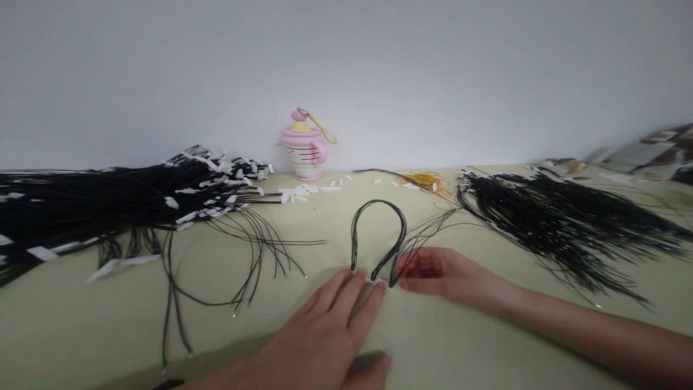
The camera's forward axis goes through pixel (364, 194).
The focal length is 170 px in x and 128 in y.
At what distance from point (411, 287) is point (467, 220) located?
0.246 meters

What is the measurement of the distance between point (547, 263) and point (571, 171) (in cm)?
70.8

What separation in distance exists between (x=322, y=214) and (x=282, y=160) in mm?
303

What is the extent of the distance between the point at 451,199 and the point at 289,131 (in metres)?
0.448

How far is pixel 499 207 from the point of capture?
1.330ft

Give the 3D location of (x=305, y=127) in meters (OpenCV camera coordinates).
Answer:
(-0.140, -0.210, 0.404)

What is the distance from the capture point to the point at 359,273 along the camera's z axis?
0.222m

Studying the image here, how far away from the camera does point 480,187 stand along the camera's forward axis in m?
0.479

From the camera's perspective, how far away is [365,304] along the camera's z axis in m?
0.183

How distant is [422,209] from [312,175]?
1.008ft

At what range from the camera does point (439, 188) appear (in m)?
0.489

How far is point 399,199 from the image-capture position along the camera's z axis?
425 mm

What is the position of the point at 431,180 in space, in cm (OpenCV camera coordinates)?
(20.8, -5.8, 53.8)

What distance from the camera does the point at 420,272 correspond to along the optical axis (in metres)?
0.228

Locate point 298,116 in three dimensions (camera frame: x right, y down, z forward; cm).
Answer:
(-14.6, -22.7, 37.7)

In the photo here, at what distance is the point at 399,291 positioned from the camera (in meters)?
0.214

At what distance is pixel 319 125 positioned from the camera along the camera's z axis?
1.316 ft

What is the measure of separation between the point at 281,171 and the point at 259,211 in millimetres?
238
